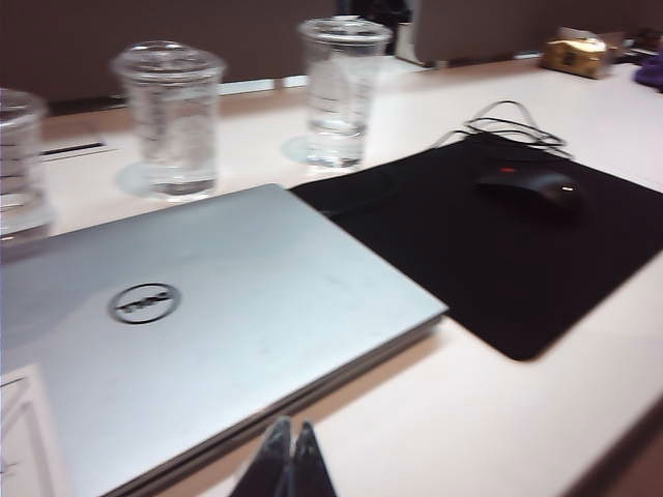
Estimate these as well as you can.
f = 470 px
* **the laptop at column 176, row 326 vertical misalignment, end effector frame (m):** 0.099 down
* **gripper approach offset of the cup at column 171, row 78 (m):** 0.343
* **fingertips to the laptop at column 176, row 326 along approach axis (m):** 0.161
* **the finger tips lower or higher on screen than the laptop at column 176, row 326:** lower
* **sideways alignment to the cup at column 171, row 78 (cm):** 13.3 left
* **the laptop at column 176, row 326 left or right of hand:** left
